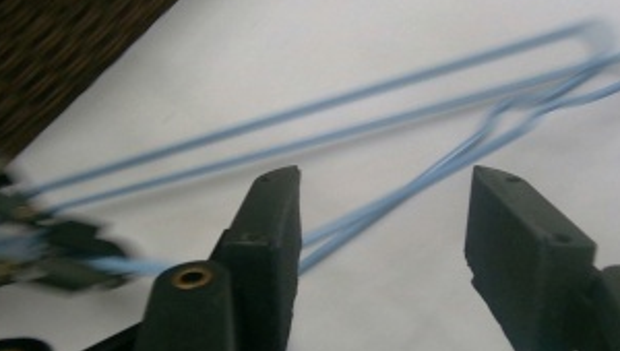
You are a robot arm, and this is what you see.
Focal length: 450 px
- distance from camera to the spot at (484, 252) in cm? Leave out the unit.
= 9.1
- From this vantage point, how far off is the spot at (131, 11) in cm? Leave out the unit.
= 33.2
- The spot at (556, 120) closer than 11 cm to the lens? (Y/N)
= N.
